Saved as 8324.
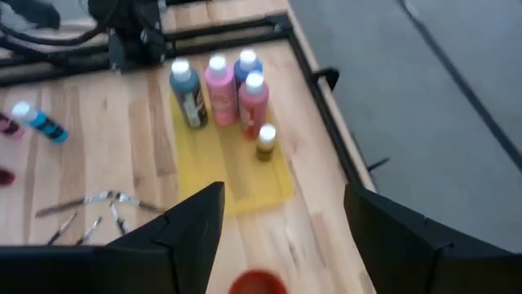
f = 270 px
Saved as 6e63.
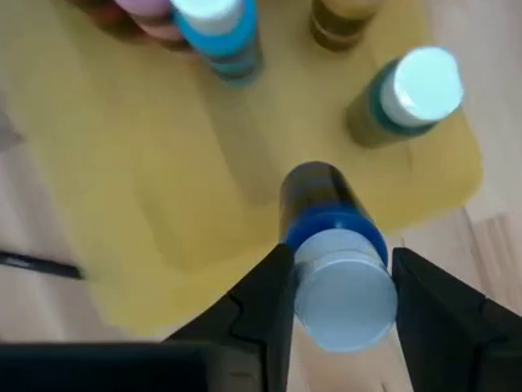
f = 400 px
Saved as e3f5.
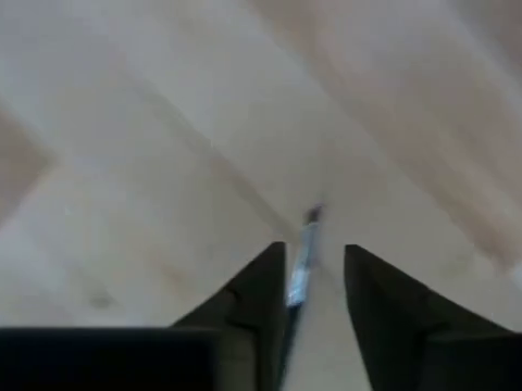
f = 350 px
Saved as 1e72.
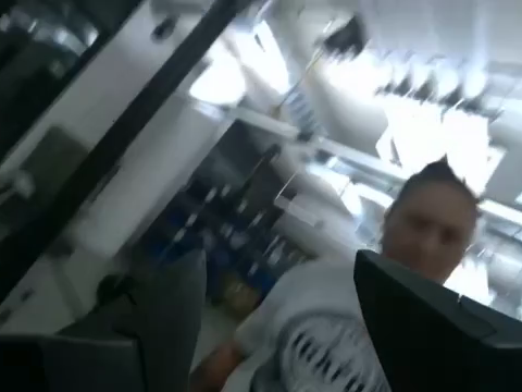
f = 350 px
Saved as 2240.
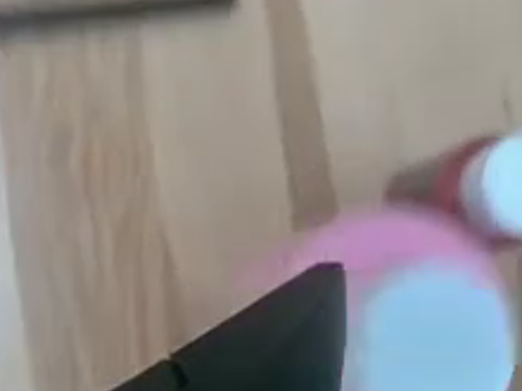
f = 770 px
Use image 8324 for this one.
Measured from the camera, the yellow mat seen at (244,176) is 0.52 m away.
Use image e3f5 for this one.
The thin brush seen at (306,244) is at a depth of 0.13 m.
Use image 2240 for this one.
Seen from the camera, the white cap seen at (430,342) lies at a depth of 0.12 m.
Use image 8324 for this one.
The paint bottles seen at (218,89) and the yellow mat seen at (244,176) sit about 0.17 m from each other.
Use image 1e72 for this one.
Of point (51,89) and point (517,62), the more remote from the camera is point (51,89).
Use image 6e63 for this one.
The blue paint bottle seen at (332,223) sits 0.12 m from the camera.
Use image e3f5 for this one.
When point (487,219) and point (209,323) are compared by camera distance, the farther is point (487,219).
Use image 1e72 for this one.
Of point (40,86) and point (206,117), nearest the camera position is point (40,86).
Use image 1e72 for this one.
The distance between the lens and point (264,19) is 3.18 m.
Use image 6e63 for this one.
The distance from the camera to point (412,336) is 0.08 m.
